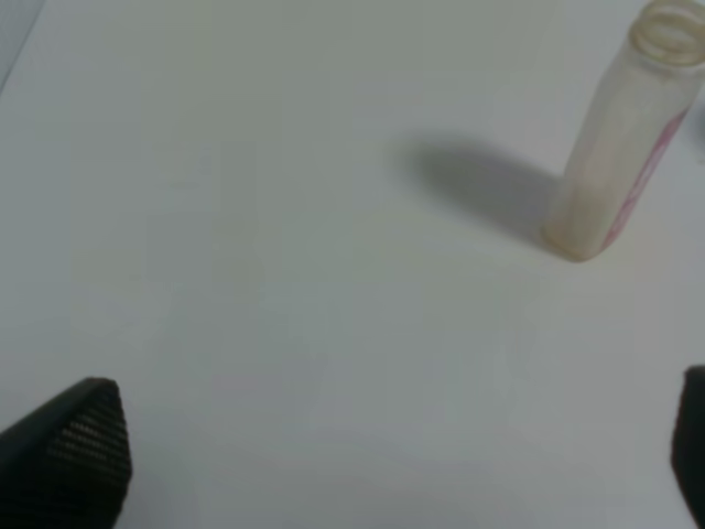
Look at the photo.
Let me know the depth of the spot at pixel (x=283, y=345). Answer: Roughly 38.6 centimetres.
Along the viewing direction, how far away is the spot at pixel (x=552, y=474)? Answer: Close to 34.1 centimetres.
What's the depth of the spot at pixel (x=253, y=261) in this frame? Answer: Depth: 42.5 centimetres.
